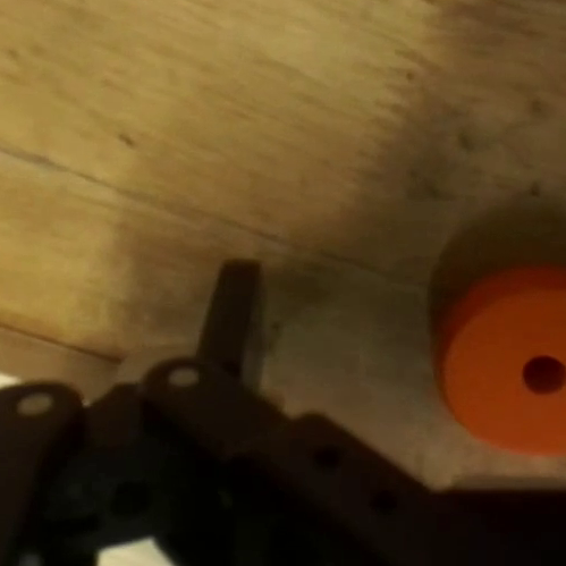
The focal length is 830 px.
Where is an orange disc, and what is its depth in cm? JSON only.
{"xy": [537, 361], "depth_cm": 15.1}
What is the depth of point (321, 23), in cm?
13.9
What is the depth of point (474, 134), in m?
0.14
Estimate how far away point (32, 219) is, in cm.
15.5
